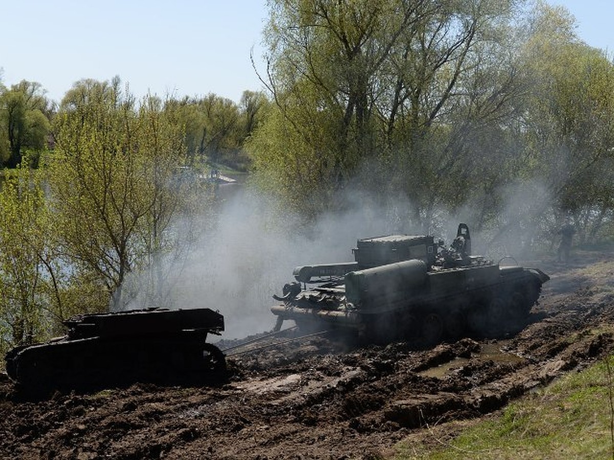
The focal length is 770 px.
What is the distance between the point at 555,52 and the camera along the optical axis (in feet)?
96.6

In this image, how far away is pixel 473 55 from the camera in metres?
26.7

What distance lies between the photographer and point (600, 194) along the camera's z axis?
31.9m

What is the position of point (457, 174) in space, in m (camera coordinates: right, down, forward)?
(5.29, -1.97, 27.14)

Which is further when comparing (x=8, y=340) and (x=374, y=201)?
(x=374, y=201)

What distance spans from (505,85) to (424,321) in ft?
45.6

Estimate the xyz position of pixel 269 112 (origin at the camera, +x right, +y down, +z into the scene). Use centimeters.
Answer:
(-134, -419, 2747)

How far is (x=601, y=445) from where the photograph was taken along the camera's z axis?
6805 millimetres

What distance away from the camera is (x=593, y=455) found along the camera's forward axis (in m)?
6.62

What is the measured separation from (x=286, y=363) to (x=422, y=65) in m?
15.4

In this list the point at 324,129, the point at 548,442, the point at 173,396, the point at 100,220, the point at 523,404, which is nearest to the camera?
the point at 548,442

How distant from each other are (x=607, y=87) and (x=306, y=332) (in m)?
21.0

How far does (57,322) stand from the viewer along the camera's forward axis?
21188 millimetres

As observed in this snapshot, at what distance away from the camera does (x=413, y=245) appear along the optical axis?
16266mm

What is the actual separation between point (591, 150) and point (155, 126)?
18265 millimetres

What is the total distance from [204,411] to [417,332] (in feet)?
20.7

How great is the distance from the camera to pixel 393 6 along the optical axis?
83.4 feet

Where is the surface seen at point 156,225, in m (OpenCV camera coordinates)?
(-4.31, -0.12, 22.00)

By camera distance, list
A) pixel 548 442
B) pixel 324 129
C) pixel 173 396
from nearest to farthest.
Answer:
pixel 548 442 < pixel 173 396 < pixel 324 129

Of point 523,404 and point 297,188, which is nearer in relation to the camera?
point 523,404

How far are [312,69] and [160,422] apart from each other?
17.4m

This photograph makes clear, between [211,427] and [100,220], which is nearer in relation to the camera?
[211,427]

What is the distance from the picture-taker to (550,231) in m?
33.5
